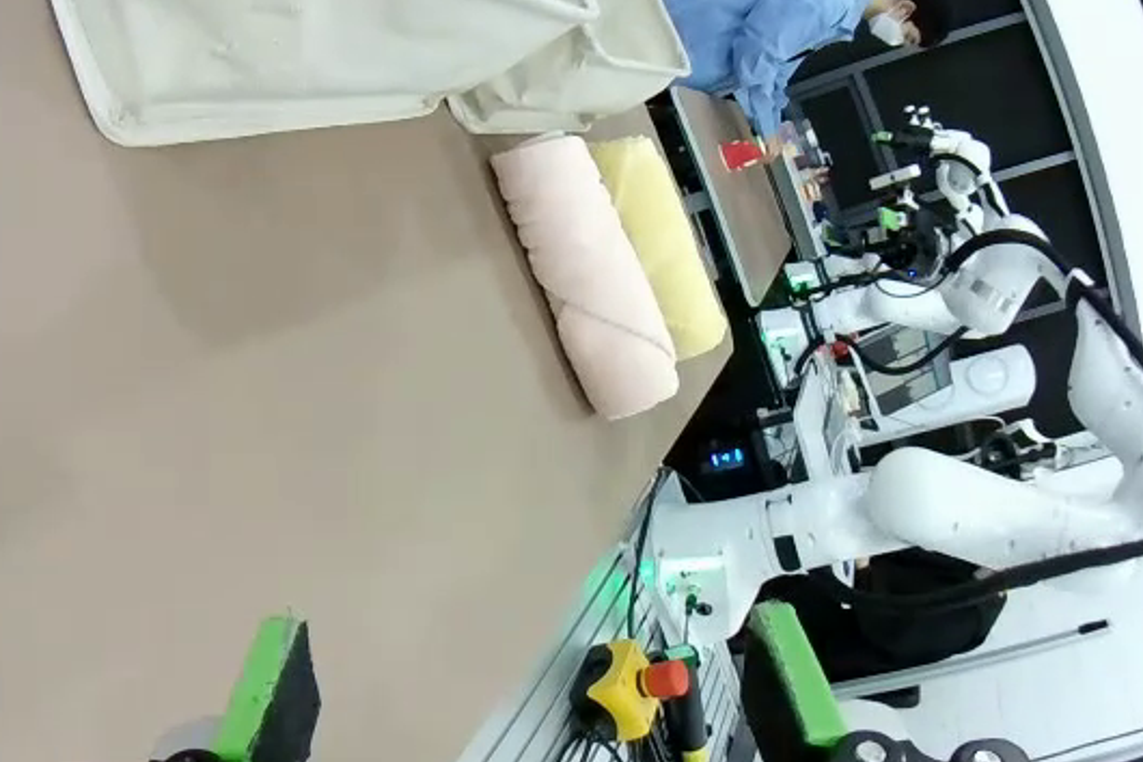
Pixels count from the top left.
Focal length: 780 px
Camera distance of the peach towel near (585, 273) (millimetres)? About 548 mm.
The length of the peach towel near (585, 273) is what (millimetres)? Roughly 212 mm at its longest.
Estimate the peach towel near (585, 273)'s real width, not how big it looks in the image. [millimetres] I'd put it at 76 mm.
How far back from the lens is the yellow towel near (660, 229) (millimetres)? Its depth is about 687 mm.
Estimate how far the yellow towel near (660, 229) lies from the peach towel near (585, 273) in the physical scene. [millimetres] Looks like 174 mm.
